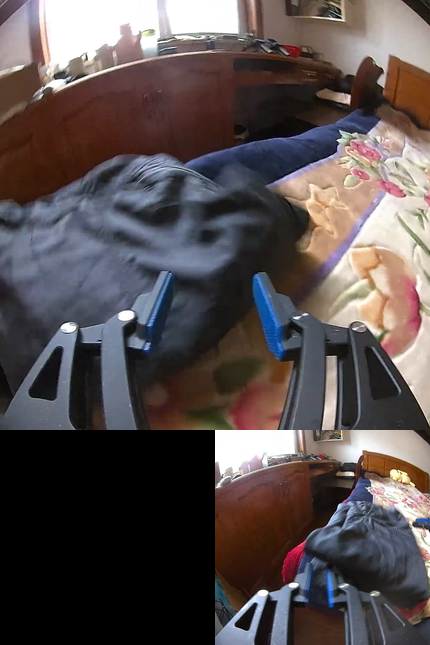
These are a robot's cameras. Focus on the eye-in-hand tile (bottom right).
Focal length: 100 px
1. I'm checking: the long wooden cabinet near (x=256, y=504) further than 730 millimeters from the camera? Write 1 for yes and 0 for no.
0
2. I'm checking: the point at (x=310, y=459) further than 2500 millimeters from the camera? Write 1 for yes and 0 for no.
0
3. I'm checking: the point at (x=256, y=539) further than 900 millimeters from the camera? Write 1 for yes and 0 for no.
0
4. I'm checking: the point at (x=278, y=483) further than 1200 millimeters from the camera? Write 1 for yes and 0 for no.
0
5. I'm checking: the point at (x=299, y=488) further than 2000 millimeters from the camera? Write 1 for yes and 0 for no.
0
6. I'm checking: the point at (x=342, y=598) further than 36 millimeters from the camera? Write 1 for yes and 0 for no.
1
